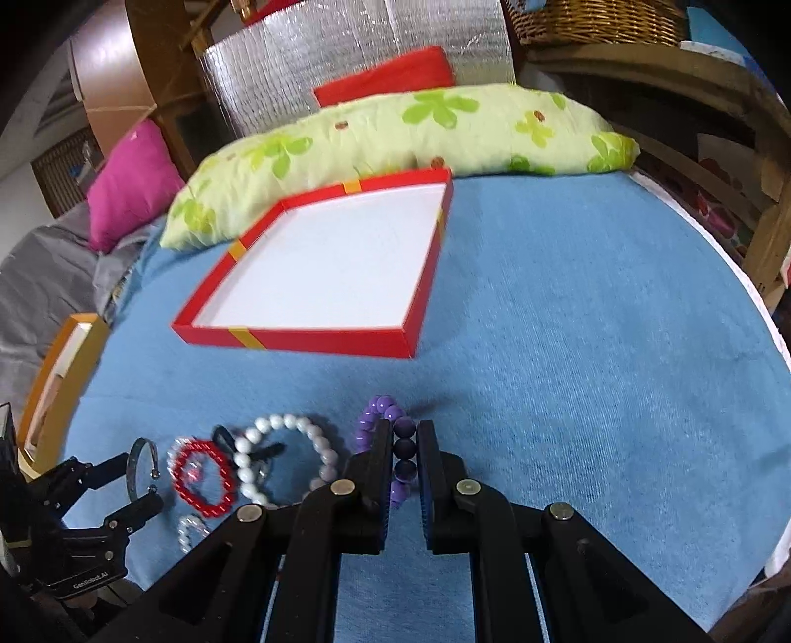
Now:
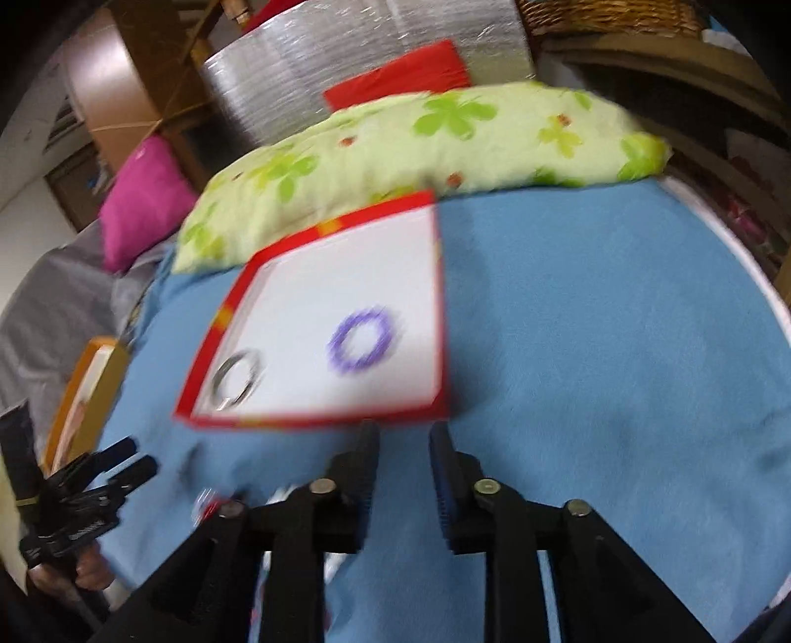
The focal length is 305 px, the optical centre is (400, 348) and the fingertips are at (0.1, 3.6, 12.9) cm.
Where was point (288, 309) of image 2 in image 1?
[280, 268]
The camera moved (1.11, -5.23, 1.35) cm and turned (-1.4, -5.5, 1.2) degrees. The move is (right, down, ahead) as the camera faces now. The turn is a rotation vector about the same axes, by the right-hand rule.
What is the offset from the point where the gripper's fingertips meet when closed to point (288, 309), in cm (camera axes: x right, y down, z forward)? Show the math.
Same point in image 1: (280, 268)
Lens distortion: too large to triangulate
Depth by eye ≈ 31.3 cm
Right of the camera ≈ -12.2 cm
Down from the camera ≈ -4.3 cm
Offset = (right, down, depth) - fingertips = (-12.2, -4.3, 31.3) - (0.1, 3.6, 12.9) = (-12.3, -7.9, 18.4) cm
Between the fingers? no
